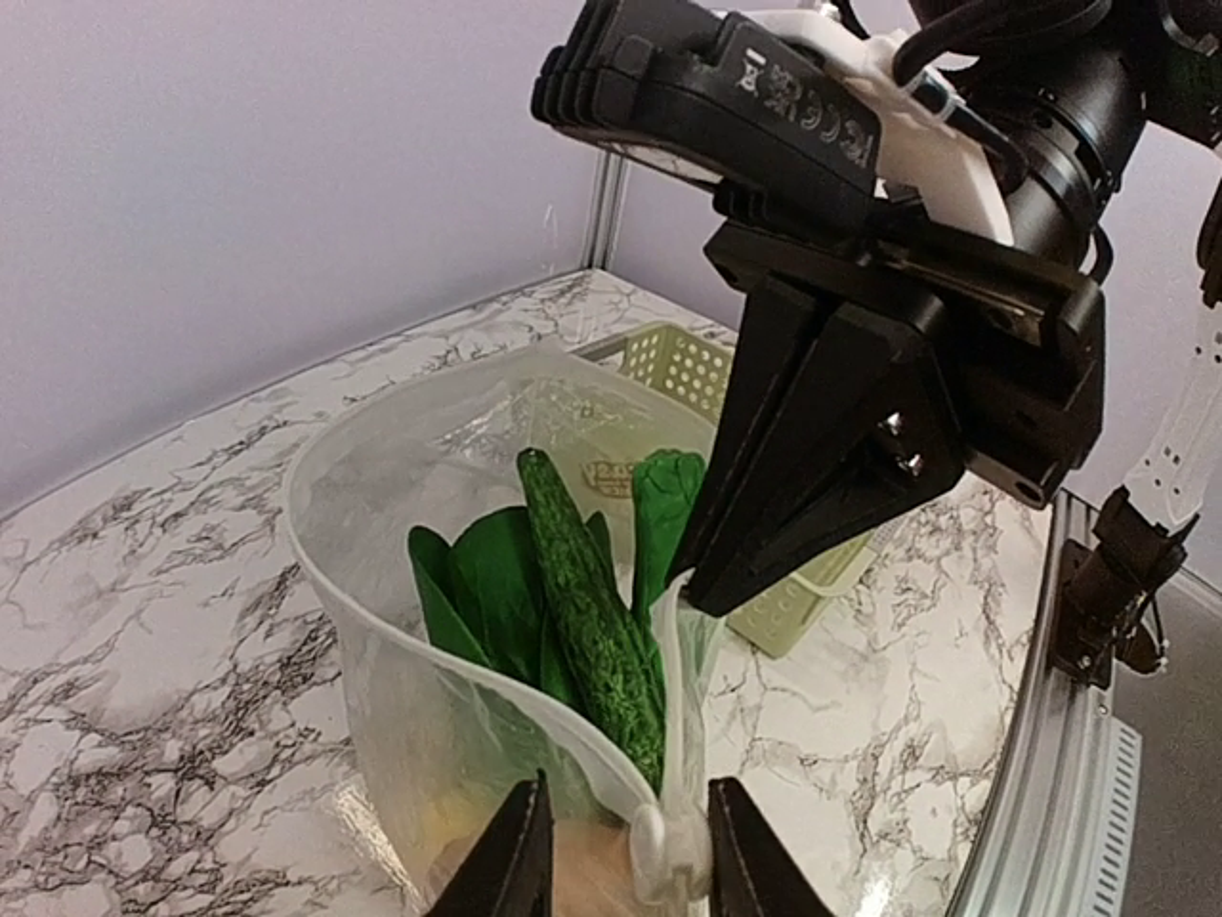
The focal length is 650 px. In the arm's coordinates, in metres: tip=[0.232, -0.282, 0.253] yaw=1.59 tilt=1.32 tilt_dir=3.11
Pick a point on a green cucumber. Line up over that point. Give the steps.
Green cucumber: at (592, 616)
Going straight down, the gripper lands: below the picture
Offset right in the picture ~ 0.001 m
Offset up in the picture ~ 0.096 m
Picture right, in the arm's axes = (cos(yaw), sin(yaw)) = (cos(1.59), sin(1.59)) = (-0.019, 1.000)
Picture up, in the arm's axes = (-sin(yaw), cos(yaw)) = (-1.000, -0.019)
Move = offset right * picture right + offset up * picture up = 0.001 * (-0.019, 1.000) + 0.096 * (-1.000, -0.019) = (-0.096, -0.001) m
Target = tip + move = (0.232, -0.282) + (-0.096, -0.001) = (0.136, -0.283) m
Distance to move = sqrt((-0.096)**2 + (-0.001)**2) = 0.096 m
Lined up already (within 0.02 m)? 0.096 >= 0.02, so no
